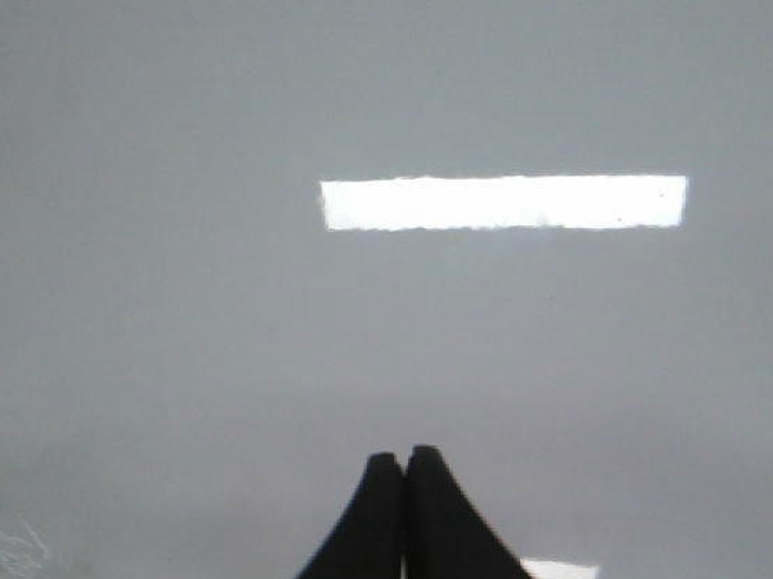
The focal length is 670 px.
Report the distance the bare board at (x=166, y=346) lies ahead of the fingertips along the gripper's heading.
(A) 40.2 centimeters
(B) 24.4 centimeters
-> B
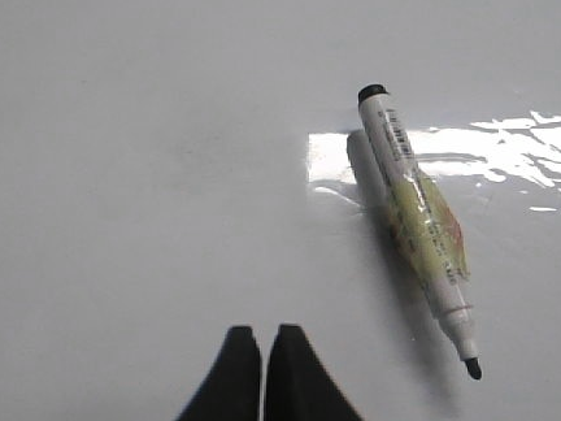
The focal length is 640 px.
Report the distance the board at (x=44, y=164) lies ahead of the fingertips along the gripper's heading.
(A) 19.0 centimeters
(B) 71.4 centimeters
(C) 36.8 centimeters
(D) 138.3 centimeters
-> A
